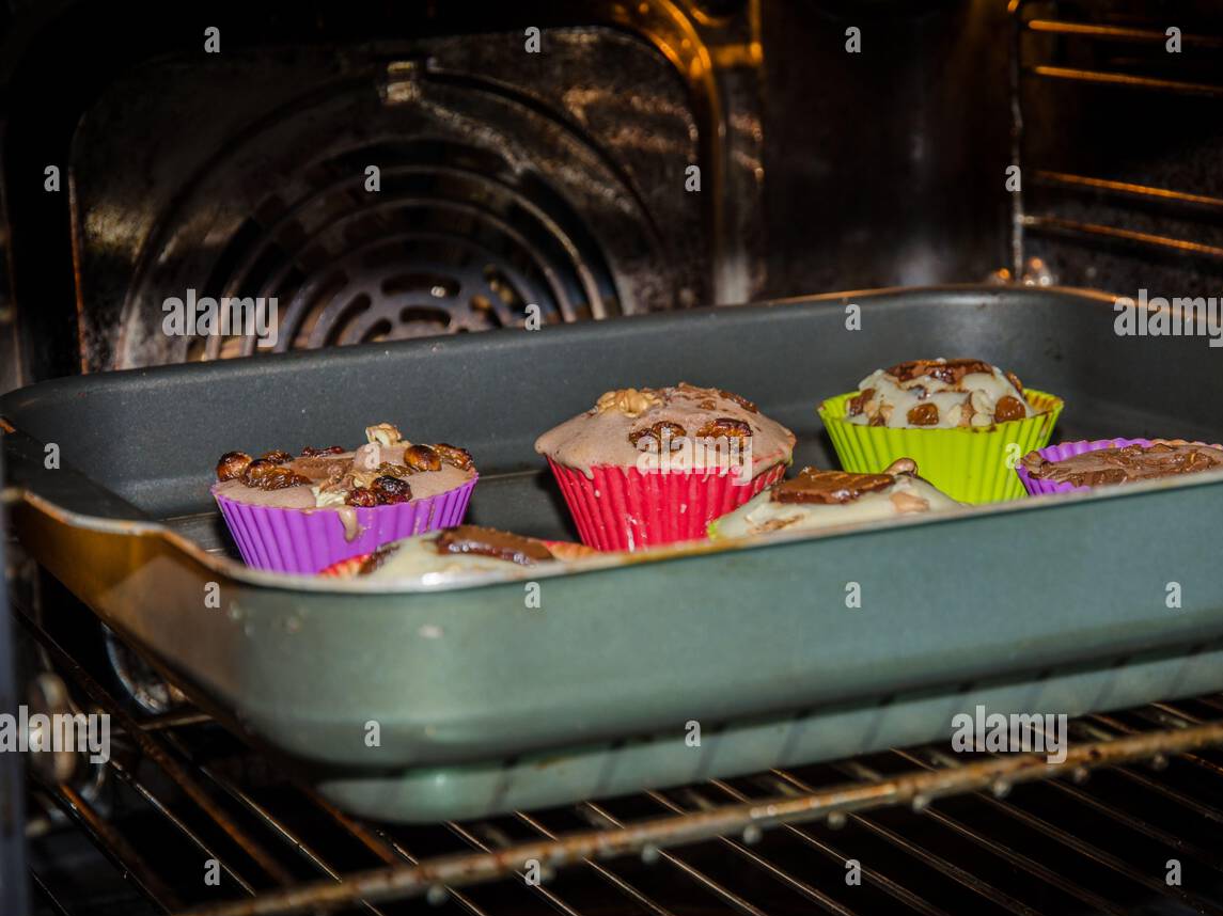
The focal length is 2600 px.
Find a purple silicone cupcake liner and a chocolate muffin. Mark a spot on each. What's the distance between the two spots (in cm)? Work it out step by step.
Purple silicone cupcake liner: pixel (328, 530), depth ~ 75.2 cm
Chocolate muffin: pixel (341, 499), depth ~ 74.9 cm
Gap in the image plane ~ 1.0 cm
Depth gap = 75.2 - 74.9 = 0.3 cm
Straight-line distance = sqrt(gap in the image plane**2 + depth gap**2) = sqrt(1.0**2 + 0.3**2) = 1.0 cm
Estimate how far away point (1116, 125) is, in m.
0.888
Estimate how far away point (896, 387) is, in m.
0.830
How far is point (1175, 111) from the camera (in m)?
0.863
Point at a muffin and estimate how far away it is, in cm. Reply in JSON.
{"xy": [458, 554], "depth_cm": 65.5}
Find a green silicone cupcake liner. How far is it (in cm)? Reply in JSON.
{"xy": [947, 449], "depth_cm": 81.9}
